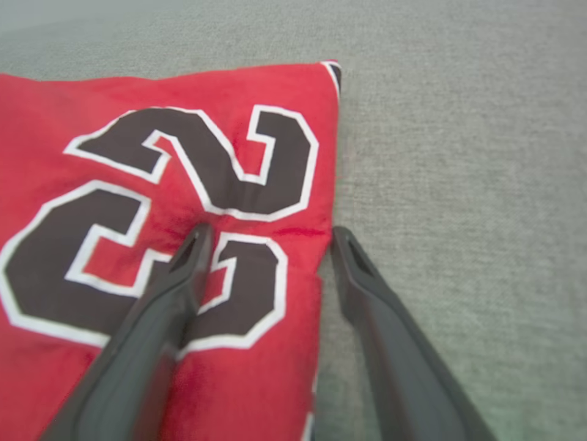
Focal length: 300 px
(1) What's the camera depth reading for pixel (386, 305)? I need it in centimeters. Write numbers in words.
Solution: eight centimetres
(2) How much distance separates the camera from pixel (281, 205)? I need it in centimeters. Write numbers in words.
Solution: ten centimetres
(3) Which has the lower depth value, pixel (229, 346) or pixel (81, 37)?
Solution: pixel (229, 346)
